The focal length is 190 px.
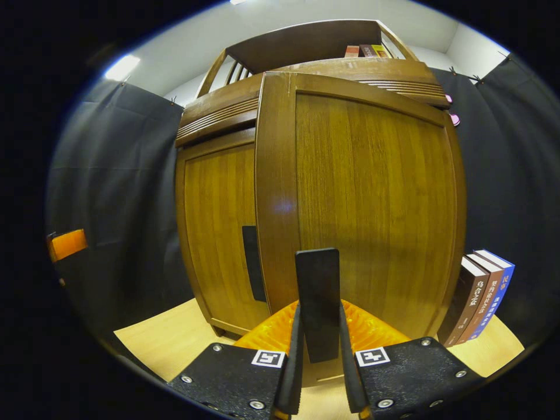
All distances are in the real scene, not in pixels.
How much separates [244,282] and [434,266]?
13.63 inches

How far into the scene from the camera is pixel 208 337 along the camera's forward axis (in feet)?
1.49

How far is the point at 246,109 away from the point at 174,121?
1162mm

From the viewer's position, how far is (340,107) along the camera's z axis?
175 millimetres

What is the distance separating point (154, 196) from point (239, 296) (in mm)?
954

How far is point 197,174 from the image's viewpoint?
1.290ft

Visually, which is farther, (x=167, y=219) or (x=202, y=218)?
(x=167, y=219)

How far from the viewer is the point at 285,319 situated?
110mm

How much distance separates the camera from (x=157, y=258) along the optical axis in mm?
906

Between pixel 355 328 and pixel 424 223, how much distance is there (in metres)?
0.18

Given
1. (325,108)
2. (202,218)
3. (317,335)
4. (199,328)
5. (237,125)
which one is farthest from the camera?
(199,328)

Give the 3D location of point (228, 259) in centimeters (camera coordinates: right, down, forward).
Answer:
(-11.1, 11.6, 37.1)

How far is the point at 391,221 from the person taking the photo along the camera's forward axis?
0.19 metres

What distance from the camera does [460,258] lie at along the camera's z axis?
180 mm

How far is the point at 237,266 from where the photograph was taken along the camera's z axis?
36.0 centimetres

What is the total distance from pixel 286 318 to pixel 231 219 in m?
0.27

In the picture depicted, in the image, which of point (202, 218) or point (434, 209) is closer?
point (434, 209)

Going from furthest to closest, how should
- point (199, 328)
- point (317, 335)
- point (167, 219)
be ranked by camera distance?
point (167, 219), point (199, 328), point (317, 335)

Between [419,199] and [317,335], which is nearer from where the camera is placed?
[317,335]

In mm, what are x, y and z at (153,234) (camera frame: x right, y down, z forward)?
(-762, 155, 921)

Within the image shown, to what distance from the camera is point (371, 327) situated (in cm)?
8.3

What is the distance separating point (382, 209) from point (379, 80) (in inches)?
9.75

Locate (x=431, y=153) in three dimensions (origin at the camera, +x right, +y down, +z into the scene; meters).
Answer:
(0.198, -0.091, 0.178)
